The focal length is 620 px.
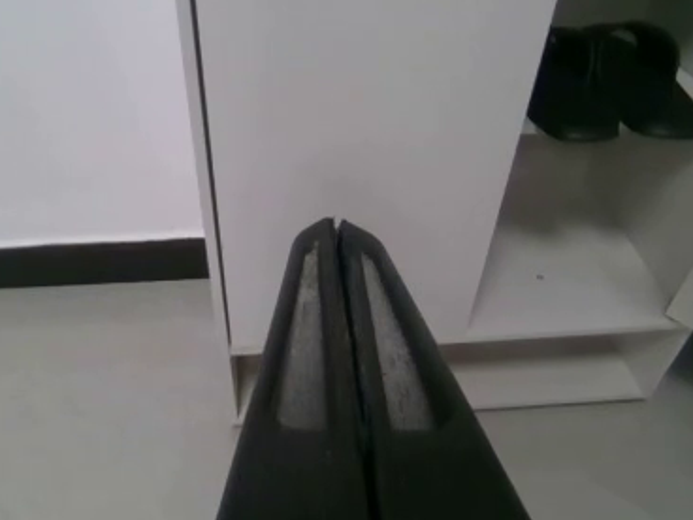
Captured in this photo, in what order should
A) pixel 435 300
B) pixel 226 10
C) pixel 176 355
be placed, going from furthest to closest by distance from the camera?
pixel 176 355 → pixel 435 300 → pixel 226 10

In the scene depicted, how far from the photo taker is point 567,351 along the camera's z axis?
0.62 metres

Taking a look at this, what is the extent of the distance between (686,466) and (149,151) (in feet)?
1.82

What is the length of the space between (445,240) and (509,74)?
0.387 feet

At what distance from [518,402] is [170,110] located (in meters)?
0.41

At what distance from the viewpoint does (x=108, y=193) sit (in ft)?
1.88

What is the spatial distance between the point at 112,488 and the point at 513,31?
44.5 cm

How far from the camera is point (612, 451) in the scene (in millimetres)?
567

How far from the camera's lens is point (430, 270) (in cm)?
43.9

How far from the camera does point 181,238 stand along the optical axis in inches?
24.23

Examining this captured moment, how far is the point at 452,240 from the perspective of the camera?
42.4cm

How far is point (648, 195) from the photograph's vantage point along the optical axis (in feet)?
1.78

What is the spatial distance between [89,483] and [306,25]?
402 millimetres

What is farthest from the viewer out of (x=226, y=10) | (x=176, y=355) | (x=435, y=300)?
(x=176, y=355)

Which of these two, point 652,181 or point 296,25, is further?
point 652,181

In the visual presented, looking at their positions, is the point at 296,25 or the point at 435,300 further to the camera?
the point at 435,300

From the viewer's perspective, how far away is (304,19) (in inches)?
12.12

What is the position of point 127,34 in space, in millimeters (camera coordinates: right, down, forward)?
(-181, -185, 487)

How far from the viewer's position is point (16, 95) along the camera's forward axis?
501mm

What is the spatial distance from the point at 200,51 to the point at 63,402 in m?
0.38

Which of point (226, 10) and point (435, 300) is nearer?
point (226, 10)

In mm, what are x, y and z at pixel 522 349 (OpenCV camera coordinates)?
(168, 87, 616)

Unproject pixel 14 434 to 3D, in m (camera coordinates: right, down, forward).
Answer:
(-0.294, 0.154, 0.508)
